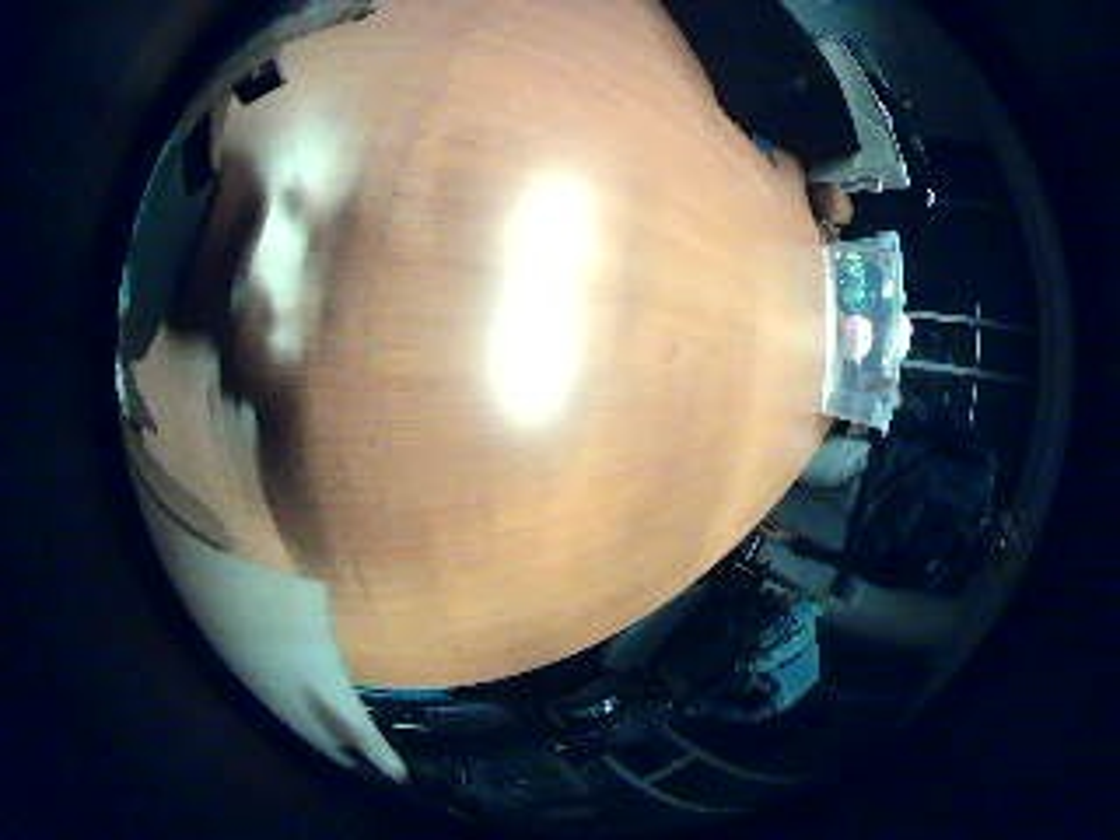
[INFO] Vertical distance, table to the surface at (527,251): 0 mm
